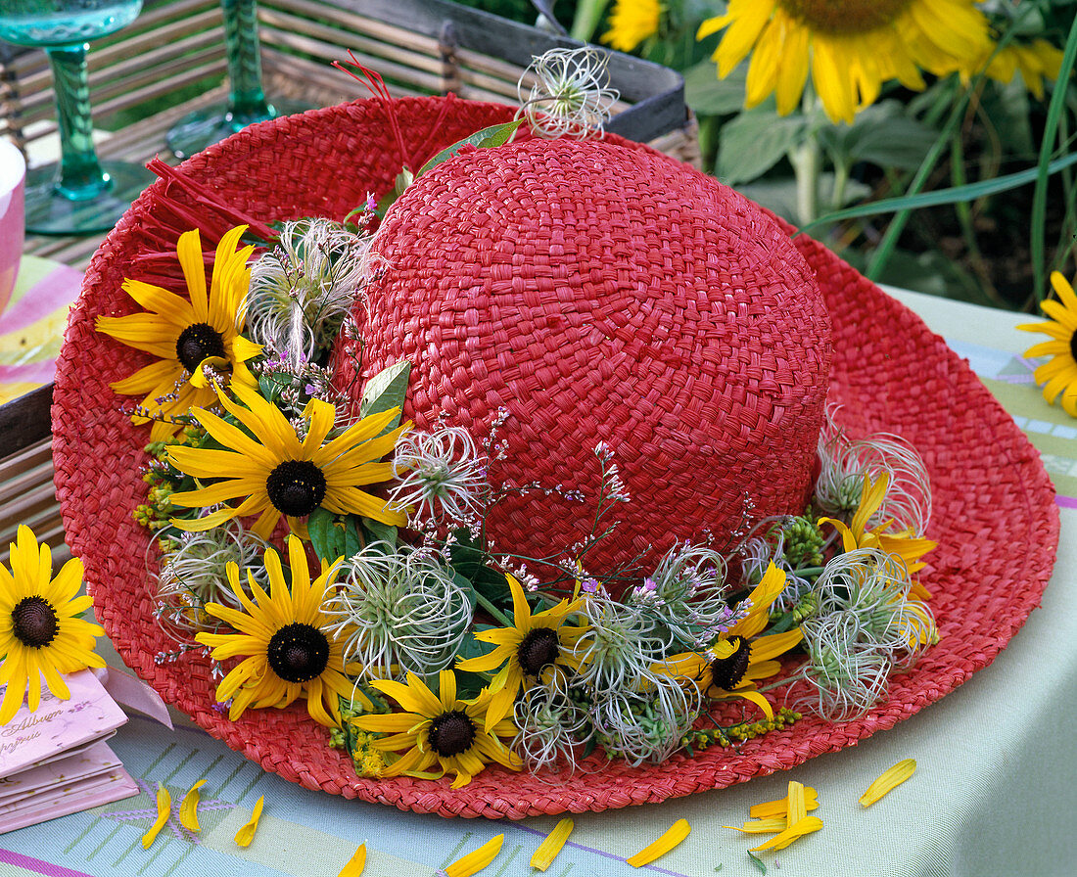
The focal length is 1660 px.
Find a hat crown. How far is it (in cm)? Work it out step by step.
Position in the image: (606, 343)
Endpoints: (391, 208), (809, 467)
Span in pixels = sqrt((809 - 391)^2 + (467 - 208)^2) = 492 px
True span ≈ 18.5 cm
Depth = focal length * true span / span in pixels = 1660 * 18.5 / 492 = 62.4 cm
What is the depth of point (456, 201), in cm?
64.4
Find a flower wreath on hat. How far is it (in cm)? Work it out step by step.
Position in the image: (412, 548)
Endpoints: (116, 387), (884, 696)
Span in pixels = sqrt((884 - 116)^2 + (696 - 387)^2) = 828 px
True span ≈ 31.1 cm
Depth = focal length * true span / span in pixels = 1660 * 31.1 / 828 = 62.4 cm
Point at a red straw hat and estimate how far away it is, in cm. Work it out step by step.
Position in the image: (528, 354)
Endpoints: (75, 324), (1048, 483)
Span in pixels = sqrt((1048 - 75)^2 + (483 - 324)^2) = 986 px
True span ≈ 38.0 cm
Depth = focal length * true span / span in pixels = 1660 * 38.0 / 986 = 64.0 cm
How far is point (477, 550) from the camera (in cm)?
61.5
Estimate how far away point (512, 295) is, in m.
0.61
